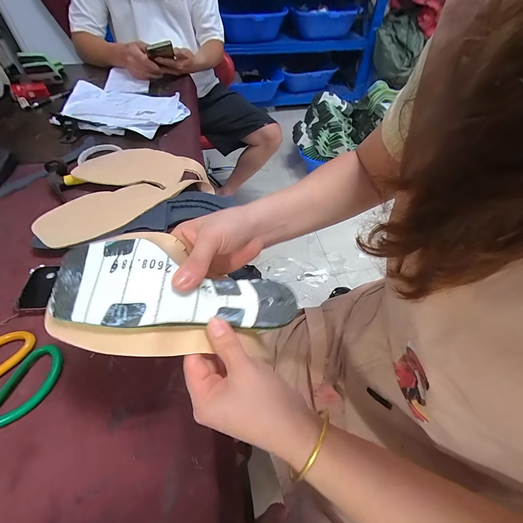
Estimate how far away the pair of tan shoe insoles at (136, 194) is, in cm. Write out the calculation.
Edges: (31, 230), (202, 166)
Real span: about 36.7 cm
Span in pixels = sqrt((202 - 31)^2 + (230 - 166)^2) = 183 px
Focal length: about 260 px
Distance from the camera = focal length * real span / span in pixels = 260 * 36.7 / 183 = 52.1 cm
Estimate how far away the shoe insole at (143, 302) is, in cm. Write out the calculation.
Edges: (48, 302), (297, 302)
Real span: about 24.2 cm
Span in pixels = 297 - 48 = 249 px
Distance from the camera = focal length * real span / span in pixels = 260 * 24.2 / 249 = 25.3 cm
